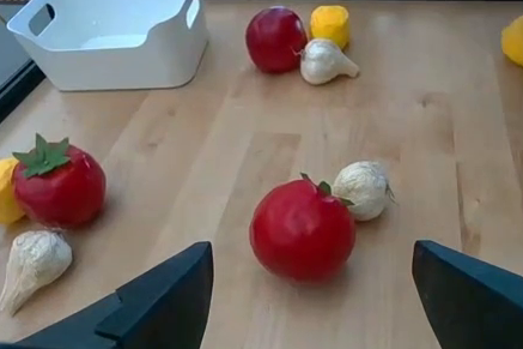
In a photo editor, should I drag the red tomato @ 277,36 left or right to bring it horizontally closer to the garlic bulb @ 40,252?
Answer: left
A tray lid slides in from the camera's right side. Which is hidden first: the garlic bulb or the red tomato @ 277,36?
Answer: the red tomato
